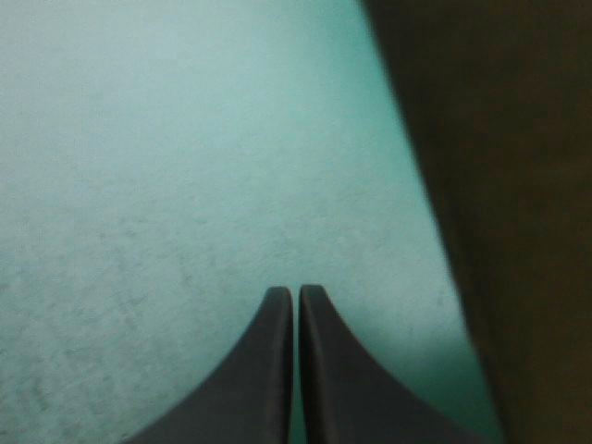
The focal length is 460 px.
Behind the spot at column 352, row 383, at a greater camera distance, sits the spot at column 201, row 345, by 262 mm.
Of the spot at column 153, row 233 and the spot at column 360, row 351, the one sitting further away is the spot at column 153, row 233.
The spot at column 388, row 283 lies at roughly 419 mm from the camera.
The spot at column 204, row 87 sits 448 mm from the camera.
